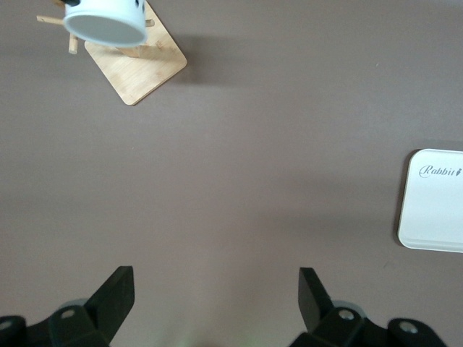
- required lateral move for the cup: Left
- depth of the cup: 0.335 m
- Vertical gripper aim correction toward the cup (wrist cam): Up
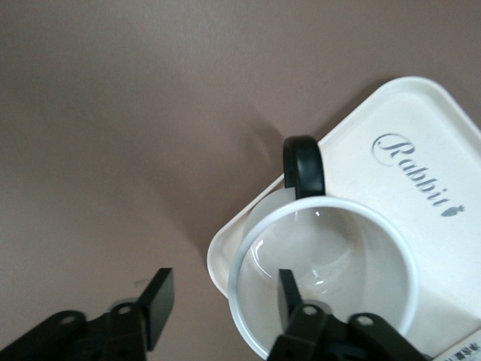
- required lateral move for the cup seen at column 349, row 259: Right
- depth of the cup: 0.228 m
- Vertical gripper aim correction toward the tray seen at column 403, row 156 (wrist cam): Up
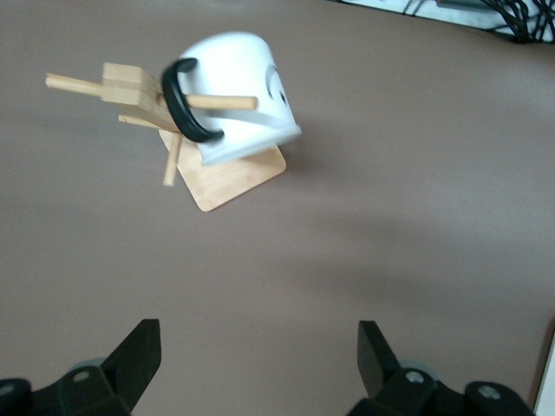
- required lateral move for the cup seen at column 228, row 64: Left
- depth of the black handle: 0.235 m
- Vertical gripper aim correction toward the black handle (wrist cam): Up
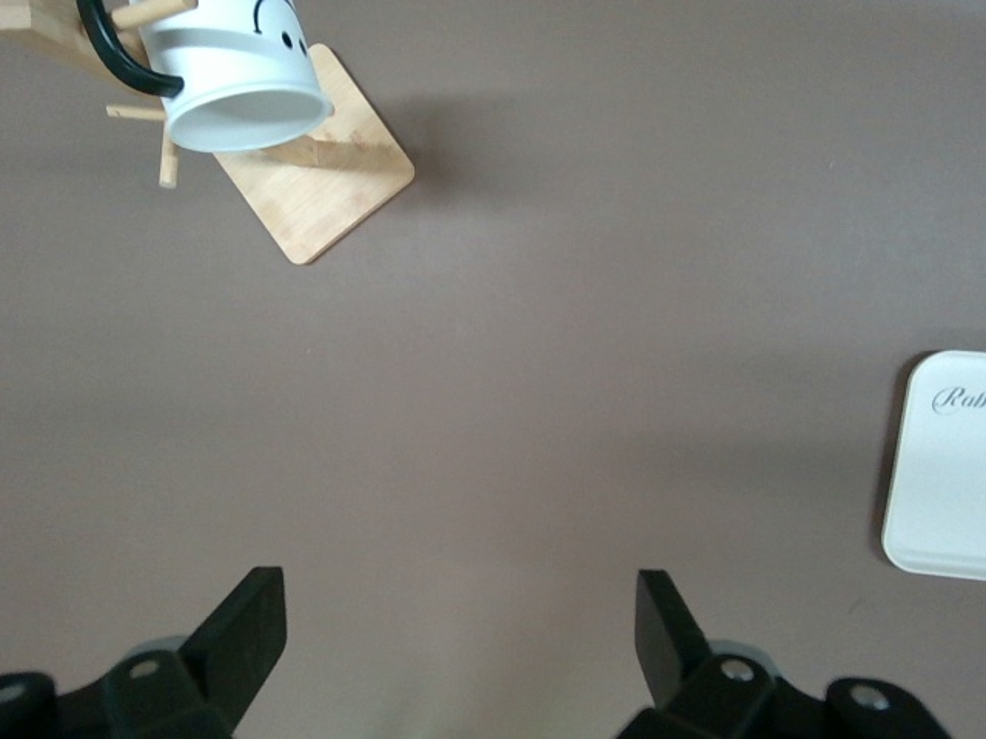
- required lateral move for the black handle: Left
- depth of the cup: 0.313 m
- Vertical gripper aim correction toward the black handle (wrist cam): Up
